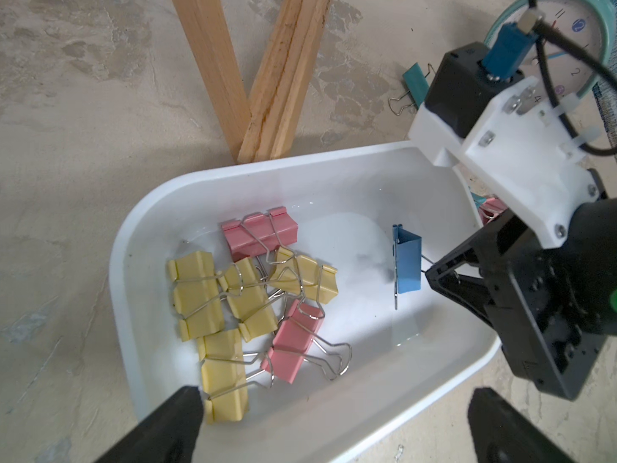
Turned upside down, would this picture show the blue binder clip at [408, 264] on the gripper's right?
no
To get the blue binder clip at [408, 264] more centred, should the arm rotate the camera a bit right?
yes
